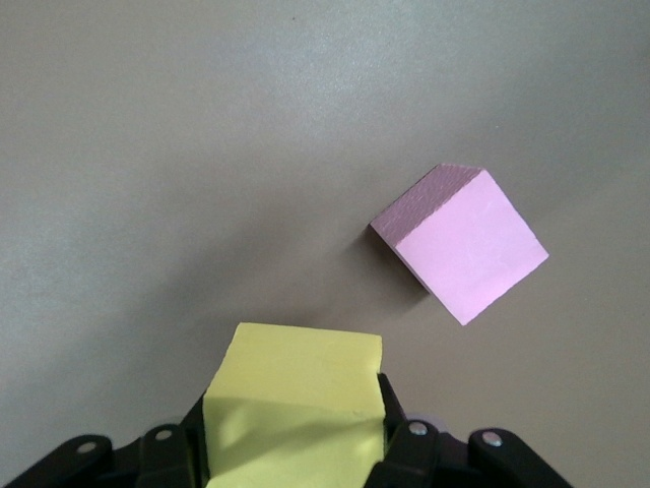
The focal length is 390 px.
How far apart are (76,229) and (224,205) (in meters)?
0.09

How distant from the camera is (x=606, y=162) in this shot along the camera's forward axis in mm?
257

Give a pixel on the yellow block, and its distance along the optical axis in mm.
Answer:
(296, 408), 120 mm

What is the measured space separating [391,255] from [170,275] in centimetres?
14.4

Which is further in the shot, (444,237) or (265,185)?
(265,185)

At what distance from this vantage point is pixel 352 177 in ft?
0.80

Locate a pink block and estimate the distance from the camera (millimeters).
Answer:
[461,244], 200 millimeters

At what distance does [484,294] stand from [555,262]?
10.1 centimetres

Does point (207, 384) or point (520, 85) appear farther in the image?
point (207, 384)

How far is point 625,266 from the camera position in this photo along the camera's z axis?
28.0cm

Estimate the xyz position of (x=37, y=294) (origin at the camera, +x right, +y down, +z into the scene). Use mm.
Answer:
(-183, 31, 245)

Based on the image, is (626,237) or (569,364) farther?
(569,364)

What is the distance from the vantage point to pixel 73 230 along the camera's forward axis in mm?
236

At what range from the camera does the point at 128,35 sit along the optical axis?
0.21m

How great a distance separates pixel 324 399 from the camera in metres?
0.12

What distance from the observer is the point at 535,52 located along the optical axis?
9.22 inches

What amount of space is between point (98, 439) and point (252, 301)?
0.15 metres

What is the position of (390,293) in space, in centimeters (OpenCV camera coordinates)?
(4.3, 3.2, 26.8)

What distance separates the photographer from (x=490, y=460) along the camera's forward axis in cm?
9.7
